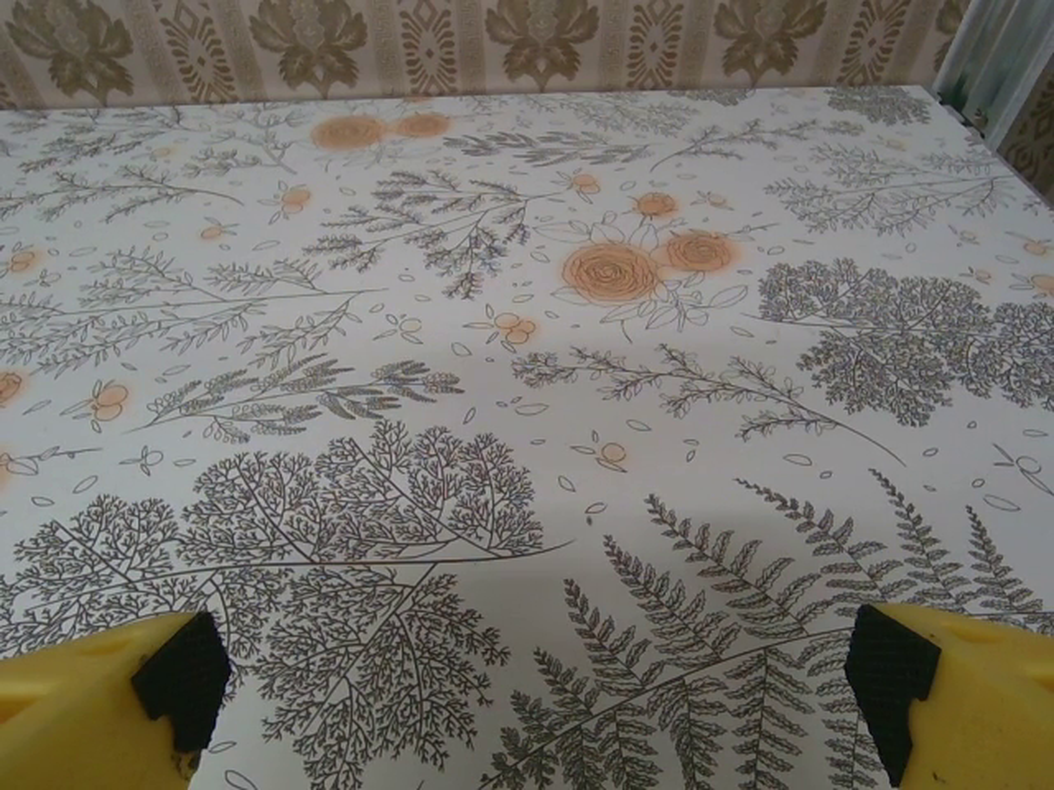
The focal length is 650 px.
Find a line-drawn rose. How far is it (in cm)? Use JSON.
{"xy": [610, 272], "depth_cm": 26.9}
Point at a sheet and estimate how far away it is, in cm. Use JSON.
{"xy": [532, 418], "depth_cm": 21.7}
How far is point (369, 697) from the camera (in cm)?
15.9
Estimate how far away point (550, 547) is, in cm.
18.6
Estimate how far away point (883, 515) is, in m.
0.192
